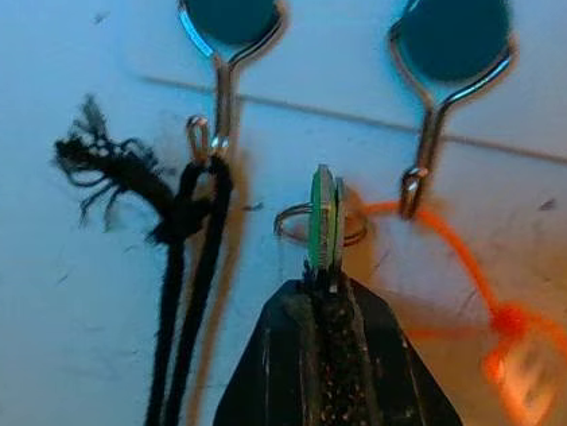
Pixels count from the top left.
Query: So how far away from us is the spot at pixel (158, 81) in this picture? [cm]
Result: 12.3 centimeters or so.
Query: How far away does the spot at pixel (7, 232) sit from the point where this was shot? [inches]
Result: 5.6 inches from the camera.
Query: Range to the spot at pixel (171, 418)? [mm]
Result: 142 millimeters from the camera.
